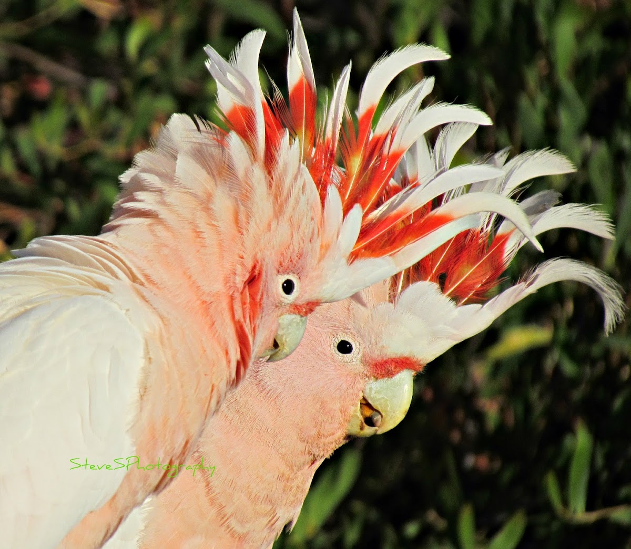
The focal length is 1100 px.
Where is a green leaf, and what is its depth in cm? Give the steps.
Position in the image: (327, 495)
Edges: (293, 544), (358, 449)
Span in pixels = √((358 - 293)² + (544 - 449)²) = 115 px
Physical span ≈ 4.8 cm
Distance from the camera = focal length × physical span / span in pixels = 1100 × 4.8 / 115 = 45.9 cm
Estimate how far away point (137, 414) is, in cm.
29.2
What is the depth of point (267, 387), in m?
0.33
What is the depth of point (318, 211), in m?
0.31
